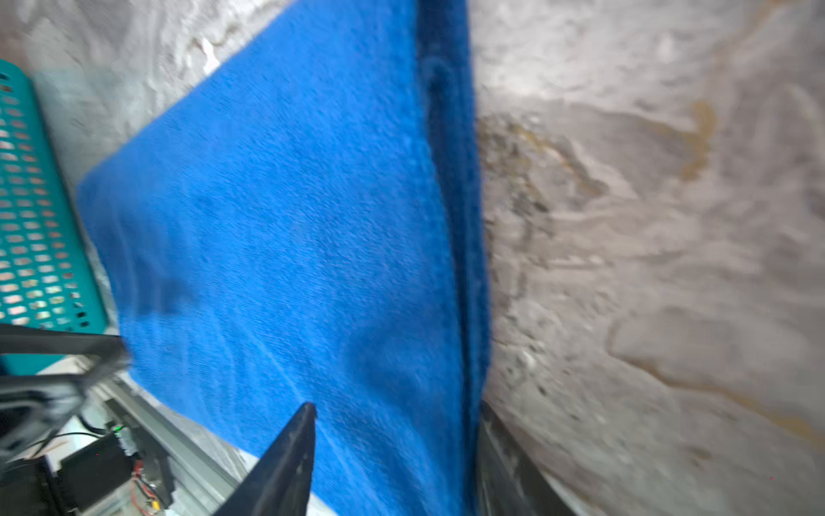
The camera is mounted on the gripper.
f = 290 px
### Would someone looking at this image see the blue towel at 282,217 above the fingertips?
yes

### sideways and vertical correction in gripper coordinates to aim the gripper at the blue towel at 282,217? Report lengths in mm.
left 40, then up 51

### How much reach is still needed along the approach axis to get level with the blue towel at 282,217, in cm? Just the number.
4

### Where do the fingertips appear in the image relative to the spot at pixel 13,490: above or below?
above

